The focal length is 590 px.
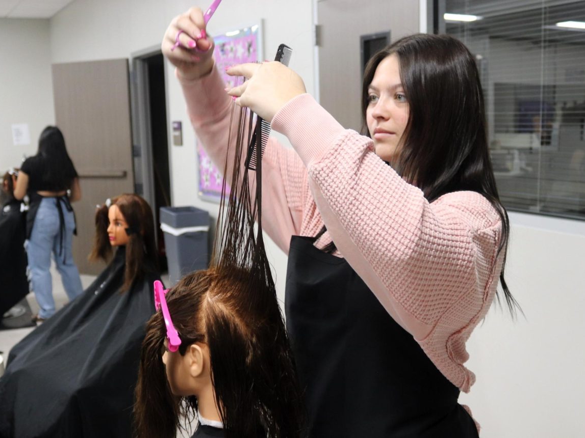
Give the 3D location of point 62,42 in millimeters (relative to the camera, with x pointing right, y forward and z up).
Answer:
(-2776, 7152, 2137)

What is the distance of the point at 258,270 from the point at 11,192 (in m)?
3.92

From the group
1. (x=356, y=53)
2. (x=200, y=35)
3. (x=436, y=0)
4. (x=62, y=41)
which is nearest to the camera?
(x=200, y=35)

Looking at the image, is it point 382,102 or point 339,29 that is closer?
point 382,102

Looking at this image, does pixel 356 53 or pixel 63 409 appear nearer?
pixel 63 409

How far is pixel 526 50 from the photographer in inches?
82.8

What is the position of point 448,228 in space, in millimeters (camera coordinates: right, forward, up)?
(202, 763, -13)

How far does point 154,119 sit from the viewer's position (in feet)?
19.5

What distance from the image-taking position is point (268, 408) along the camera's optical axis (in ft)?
3.49

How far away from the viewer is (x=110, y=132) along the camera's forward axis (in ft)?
18.3

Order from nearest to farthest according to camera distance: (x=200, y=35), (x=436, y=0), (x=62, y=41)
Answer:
(x=200, y=35) → (x=436, y=0) → (x=62, y=41)

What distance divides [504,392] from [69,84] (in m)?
5.04

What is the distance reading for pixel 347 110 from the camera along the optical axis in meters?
2.95

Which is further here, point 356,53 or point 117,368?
point 356,53

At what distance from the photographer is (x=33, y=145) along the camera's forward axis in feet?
25.5

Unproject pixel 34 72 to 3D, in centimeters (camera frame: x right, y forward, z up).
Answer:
(-334, 767, 191)

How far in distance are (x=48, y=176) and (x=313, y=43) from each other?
2.29 metres

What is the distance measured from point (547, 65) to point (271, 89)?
1.57 metres

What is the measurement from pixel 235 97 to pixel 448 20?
5.73 feet

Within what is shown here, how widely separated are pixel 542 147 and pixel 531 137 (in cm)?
6

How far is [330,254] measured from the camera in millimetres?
1061

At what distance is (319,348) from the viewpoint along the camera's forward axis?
1042 mm

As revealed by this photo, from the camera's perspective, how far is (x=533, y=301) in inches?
82.0
